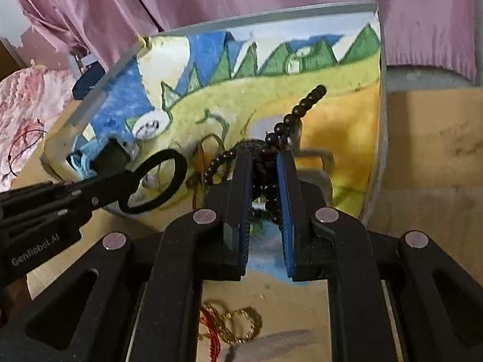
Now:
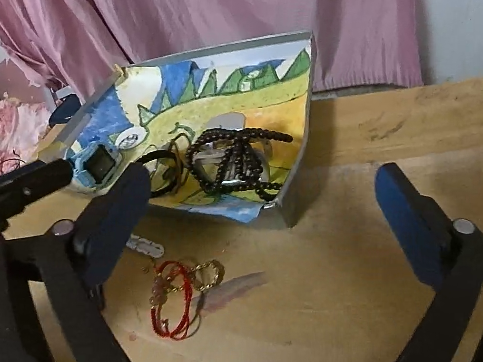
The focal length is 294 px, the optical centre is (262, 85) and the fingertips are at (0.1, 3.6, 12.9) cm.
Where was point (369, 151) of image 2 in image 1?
[453, 171]
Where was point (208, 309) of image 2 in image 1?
out of view
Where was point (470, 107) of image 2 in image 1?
out of view
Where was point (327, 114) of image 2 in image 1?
[402, 117]
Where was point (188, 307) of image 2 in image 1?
[215, 361]
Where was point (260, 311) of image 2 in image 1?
out of view
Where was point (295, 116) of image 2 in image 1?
[362, 114]
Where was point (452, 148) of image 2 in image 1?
out of view
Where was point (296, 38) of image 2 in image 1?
[358, 9]
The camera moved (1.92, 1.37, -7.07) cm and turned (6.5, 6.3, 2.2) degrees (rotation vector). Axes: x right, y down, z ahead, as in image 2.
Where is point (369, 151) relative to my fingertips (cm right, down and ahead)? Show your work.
Match in image 1: (453, 171)
Lens distortion: too large to triangulate
Depth ≈ 23.0 cm
Right of the camera ≈ 9.0 cm
Down from the camera ≈ 5.5 cm
Offset = (right, down, depth) − fingertips = (9.0, 5.5, 23.0) − (0.1, 3.6, 12.9) = (8.9, 1.9, 10.1) cm
Between the fingers? no
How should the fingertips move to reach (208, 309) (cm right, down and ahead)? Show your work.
Match in image 1: out of view, so can't triangulate
Depth ≈ 15.5 cm
Right of the camera ≈ -3.7 cm
Down from the camera ≈ 15.4 cm
Offset = (right, down, depth) − fingertips = (-3.7, 15.4, 15.5) − (0.1, 3.6, 12.9) = (-3.8, 11.8, 2.6) cm
Between the fingers? no
